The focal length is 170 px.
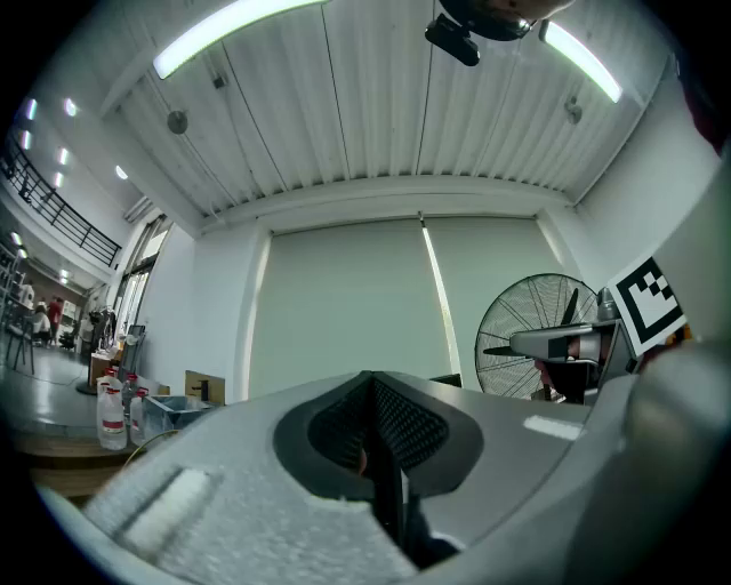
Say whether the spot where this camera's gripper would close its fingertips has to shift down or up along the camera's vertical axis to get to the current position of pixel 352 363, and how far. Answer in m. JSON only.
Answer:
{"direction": "down", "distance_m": 0.519}

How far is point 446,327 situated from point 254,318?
1701 millimetres

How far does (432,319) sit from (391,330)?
0.354m

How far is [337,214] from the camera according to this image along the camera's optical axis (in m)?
1.744

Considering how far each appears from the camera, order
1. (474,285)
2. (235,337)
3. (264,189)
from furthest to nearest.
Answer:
(264,189), (474,285), (235,337)

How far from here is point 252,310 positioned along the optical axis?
4.690 ft

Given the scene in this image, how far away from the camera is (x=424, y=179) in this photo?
1612 mm

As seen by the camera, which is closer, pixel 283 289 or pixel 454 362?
pixel 454 362

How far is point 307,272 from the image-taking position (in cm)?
159.5

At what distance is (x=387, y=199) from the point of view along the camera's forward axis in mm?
1666

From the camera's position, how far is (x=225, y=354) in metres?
1.133

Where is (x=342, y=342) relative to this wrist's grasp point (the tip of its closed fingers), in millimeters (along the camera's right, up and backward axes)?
(-205, -367, -1214)

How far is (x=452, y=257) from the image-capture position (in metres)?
1.558

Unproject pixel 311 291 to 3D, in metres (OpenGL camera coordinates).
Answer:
(-0.504, -0.023, -1.513)

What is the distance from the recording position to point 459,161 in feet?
4.750

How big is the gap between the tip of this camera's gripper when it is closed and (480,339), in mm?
872

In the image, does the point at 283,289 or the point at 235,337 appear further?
the point at 283,289

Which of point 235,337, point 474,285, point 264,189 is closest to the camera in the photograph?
point 235,337

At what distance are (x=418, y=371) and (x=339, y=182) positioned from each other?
1964 mm

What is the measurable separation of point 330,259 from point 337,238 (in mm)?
271

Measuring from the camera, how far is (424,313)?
1.374 metres

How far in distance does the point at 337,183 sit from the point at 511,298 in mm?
1841

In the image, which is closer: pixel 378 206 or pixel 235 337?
pixel 235 337

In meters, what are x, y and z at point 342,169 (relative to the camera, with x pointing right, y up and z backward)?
(-0.255, 1.230, -1.547)

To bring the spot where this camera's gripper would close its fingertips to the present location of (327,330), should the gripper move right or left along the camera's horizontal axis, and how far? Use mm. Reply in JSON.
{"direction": "left", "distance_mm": 333}

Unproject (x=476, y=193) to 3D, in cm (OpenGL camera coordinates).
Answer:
(124.4, 108.6, -160.7)

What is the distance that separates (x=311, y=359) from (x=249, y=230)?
5.070ft
